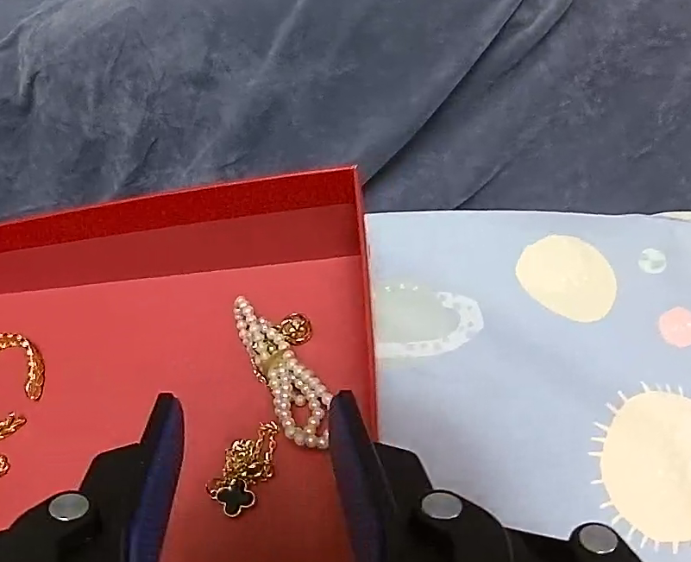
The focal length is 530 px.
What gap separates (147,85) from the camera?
0.60 m

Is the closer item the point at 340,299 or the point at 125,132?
the point at 340,299

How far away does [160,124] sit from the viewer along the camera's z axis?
0.63 m

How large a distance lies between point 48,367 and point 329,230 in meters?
0.14

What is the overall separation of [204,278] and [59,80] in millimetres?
537

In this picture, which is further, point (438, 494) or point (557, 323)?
point (557, 323)

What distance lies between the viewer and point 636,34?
533 mm

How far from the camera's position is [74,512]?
0.231ft

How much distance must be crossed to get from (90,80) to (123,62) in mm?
56

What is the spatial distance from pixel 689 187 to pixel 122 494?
2.500 ft

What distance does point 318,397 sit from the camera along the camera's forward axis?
0.606 feet

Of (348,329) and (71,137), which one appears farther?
(71,137)

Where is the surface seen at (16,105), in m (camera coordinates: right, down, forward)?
(-0.451, -0.248, 0.609)

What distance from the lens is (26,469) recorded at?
184 mm

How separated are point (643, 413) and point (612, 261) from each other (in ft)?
0.24

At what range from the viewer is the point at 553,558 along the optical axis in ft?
0.25

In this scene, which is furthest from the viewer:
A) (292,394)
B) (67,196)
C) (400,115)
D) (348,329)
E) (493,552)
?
(67,196)

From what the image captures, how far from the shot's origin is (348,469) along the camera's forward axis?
98 mm

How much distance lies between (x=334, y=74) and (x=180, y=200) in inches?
17.18

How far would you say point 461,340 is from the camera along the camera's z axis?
206mm

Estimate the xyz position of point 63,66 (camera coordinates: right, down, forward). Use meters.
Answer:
(-0.356, -0.282, 0.577)

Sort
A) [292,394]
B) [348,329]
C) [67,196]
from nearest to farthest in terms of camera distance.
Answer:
[292,394] < [348,329] < [67,196]

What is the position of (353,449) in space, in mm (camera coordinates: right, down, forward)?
(2, 32, 99)
